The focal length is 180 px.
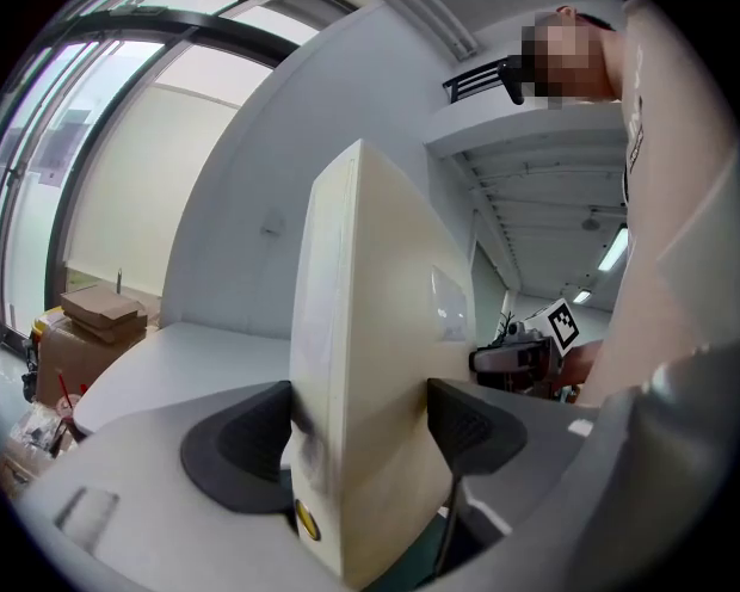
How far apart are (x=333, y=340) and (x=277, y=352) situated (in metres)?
0.79

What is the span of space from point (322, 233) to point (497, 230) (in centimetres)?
300.5

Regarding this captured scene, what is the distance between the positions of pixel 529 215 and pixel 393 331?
298.6cm

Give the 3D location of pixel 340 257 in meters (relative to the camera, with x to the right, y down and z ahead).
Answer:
(-0.012, -0.016, 0.074)

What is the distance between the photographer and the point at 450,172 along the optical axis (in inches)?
58.63

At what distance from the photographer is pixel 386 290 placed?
8.3 cm

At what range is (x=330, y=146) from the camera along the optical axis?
781 mm

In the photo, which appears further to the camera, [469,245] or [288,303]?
[469,245]

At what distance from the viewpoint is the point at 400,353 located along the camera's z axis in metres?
0.09

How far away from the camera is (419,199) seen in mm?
117

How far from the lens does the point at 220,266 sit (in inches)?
23.67

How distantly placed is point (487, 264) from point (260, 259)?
11.513 ft

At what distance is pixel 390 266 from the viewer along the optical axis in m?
0.09

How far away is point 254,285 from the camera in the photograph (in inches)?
27.65

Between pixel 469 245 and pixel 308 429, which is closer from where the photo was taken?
pixel 308 429

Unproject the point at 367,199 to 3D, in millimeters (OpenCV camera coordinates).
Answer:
(-1, -48, 83)

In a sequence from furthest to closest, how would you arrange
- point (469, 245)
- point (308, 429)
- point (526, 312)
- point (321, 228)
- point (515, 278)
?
point (526, 312) > point (515, 278) > point (469, 245) > point (321, 228) > point (308, 429)

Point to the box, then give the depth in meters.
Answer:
[367, 351], 0.069 meters
